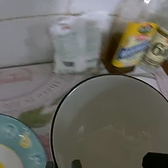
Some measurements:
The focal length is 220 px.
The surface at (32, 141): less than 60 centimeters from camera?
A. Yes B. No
A. Yes
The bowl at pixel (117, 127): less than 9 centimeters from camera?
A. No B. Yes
A. No
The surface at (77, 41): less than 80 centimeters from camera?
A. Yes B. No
A. Yes
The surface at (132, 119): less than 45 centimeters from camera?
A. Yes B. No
A. Yes
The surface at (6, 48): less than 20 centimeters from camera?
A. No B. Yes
A. No
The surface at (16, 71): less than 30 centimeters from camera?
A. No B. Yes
A. No
